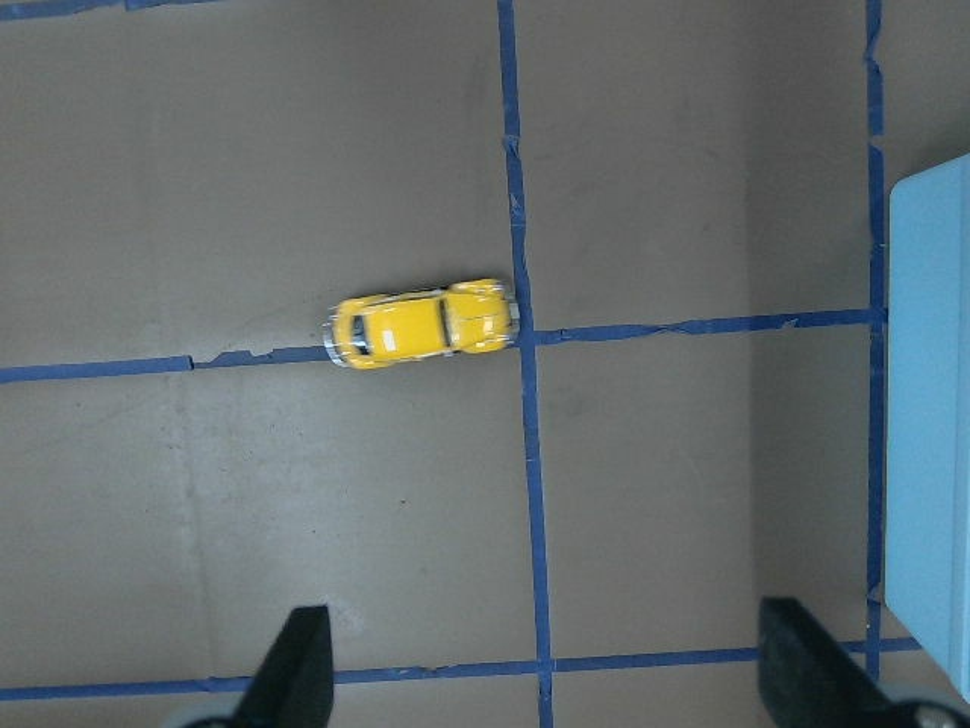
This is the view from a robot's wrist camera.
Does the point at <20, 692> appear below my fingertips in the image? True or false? True.
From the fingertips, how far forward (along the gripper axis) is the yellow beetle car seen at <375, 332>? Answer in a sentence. Depth-wise, along the approach, the yellow beetle car seen at <375, 332> lies in front of the fingers by 12.0 inches.
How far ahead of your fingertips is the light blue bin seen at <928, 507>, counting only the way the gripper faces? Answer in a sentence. To be level with the light blue bin seen at <928, 507>, the gripper must still advance 10.8 inches.
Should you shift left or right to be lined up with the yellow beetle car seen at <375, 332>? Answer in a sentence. Measured against the claw, the yellow beetle car seen at <375, 332> lies left.
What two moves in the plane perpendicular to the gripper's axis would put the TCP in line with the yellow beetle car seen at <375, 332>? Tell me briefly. The gripper should go 3.4 inches left and 1.8 inches up.
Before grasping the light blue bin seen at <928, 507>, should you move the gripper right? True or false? true
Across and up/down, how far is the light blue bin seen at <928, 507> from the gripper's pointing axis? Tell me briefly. You'd move 10.3 inches right and 2.5 inches down.
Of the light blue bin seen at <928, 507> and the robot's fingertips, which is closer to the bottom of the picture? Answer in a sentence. The robot's fingertips are closer to the bottom edge than the light blue bin seen at <928, 507>.
